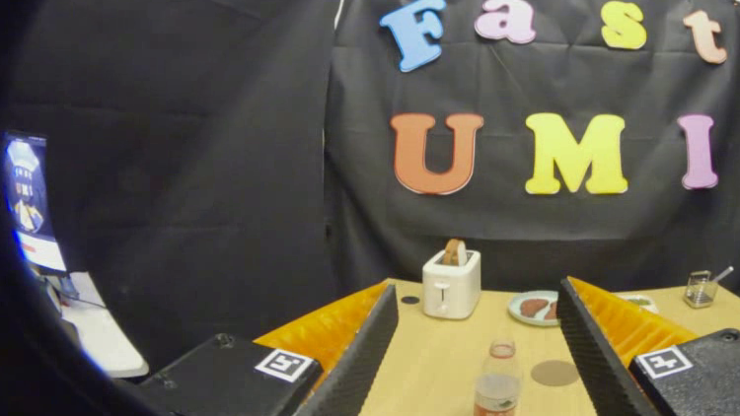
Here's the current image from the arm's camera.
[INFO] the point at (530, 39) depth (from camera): 860mm
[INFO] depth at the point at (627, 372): 63mm
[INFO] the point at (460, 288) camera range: 756mm
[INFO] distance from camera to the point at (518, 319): 709mm
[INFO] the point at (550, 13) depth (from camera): 816mm
